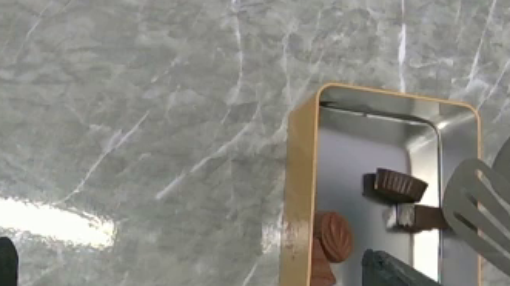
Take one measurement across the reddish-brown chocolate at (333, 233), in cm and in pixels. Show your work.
Actual size ≈ 3.3 cm
Edge pixels: (322, 213), (347, 257)
Size in pixels = √((347 − 322)² + (257 − 213)²) = 51 px
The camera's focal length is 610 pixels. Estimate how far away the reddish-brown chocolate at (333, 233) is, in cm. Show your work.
Depth = focal length × actual size ÷ size in pixels = 610 × 3.3 ÷ 51 = 39.5 cm
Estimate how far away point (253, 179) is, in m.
0.41
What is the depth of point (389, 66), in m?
0.44
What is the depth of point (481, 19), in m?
0.47
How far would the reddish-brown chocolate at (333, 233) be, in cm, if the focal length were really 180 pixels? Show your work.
Depth = focal length × actual size ÷ size in pixels = 180 × 3.3 ÷ 51 = 11.6 cm
